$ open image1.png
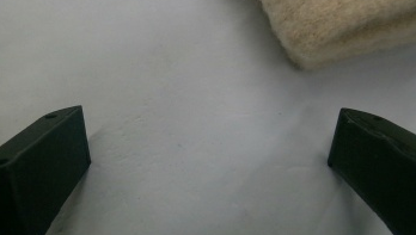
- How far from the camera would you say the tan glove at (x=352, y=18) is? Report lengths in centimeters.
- Around 8.9 centimetres
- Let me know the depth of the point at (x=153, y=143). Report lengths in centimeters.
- Around 10.0 centimetres
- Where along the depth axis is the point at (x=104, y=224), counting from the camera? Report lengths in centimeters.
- Around 8.6 centimetres
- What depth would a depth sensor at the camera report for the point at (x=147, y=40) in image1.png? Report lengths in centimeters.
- Around 12.1 centimetres
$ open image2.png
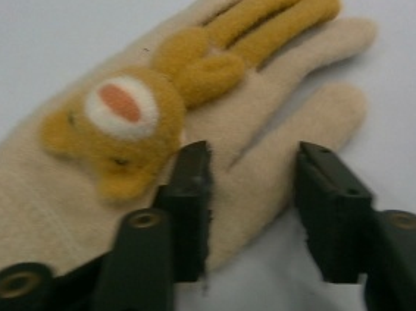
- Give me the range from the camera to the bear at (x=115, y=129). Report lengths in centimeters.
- Around 9.0 centimetres
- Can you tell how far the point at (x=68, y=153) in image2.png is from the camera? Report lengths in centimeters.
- Around 10.0 centimetres
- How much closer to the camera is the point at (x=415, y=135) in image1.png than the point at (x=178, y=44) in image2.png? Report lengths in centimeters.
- 3.9 centimetres
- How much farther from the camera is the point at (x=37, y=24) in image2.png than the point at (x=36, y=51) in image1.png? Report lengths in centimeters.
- 4.9 centimetres
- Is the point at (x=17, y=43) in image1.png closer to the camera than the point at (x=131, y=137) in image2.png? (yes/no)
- No
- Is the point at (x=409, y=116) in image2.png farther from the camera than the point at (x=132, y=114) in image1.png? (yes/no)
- Yes
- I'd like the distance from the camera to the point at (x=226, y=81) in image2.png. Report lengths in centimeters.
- Around 10.6 centimetres
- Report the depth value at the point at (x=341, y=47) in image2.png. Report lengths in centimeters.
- Around 12.4 centimetres
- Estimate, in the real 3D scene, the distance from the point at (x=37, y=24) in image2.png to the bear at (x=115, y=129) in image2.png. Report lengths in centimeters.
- Around 11.2 centimetres
